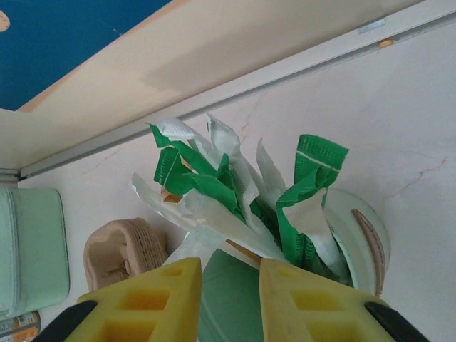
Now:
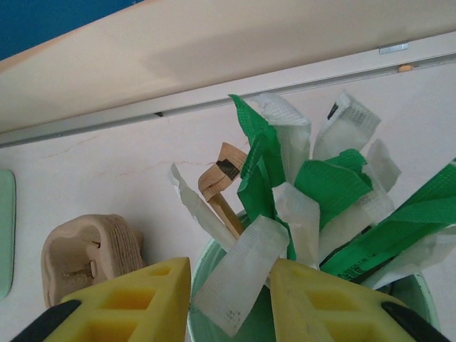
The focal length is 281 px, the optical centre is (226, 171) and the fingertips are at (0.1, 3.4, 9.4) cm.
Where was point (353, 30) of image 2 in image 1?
[326, 17]
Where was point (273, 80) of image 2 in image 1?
[263, 75]
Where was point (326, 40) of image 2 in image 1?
[304, 30]
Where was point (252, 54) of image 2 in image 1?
[239, 55]
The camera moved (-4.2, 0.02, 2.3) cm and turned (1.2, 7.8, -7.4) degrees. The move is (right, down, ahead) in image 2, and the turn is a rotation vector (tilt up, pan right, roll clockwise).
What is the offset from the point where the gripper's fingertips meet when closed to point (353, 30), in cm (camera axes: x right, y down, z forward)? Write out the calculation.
Same point in image 1: (326, 17)
Lens distortion: small
Corrected for the turn = (326, 17) rotated by (-1.2, -7.8, 7.4) degrees = (301, 42)
Parallax in x = 301 - 353 = -52 px
Pixels from centre = 301 - 226 = 75 px
Depth = (focal length · move right - pixels from centre · move ahead) / parallax = (281 · (-4.2) - 75 · 2.3) / (-52) = (-1180.2 - 172.5) / (-52) = -1352.7 / (-52) = 26.0 cm
Right of the camera = (x - centre x) · depth / focal length = (353 - 226) · 26.0 / 281 = 11.8 cm
Down from the camera = (y - centre y) · depth / focal length = (30 - 171) · 26.0 / 281 = -13.0 cm
Offset = (right, down, depth) - fingertips = (11.8, -13.0, 26.0) - (0.1, 3.4, 9.4) = (11.7, -16.4, 16.6) cm
Between the fingers? no
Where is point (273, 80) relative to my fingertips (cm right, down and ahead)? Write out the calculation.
Same point in image 1: (263, 75)
Lens distortion: small
Corrected for the turn = (263, 75) rotated by (-1.2, -7.8, 7.4) degrees = (236, 86)
Parallax in x = 236 - 273 = -37 px
Pixels from centre = 236 - 226 = 10 px
Depth = (focal length · move right - pixels from centre · move ahead) / parallax = (281 · (-4.2) - 10 · 2.3) / (-37) = (-1180.2 - 23) / (-37) = -1203.2 / (-37) = 32.5 cm
Right of the camera = (x - centre x) · depth / focal length = (273 - 226) · 32.5 / 281 = 5.4 cm
Down from the camera = (y - centre y) · depth / focal length = (80 - 171) · 32.5 / 281 = -10.5 cm
Offset = (right, down, depth) - fingertips = (5.4, -10.5, 32.5) - (0.1, 3.4, 9.4) = (5.3, -13.9, 23.1) cm
Between the fingers? no
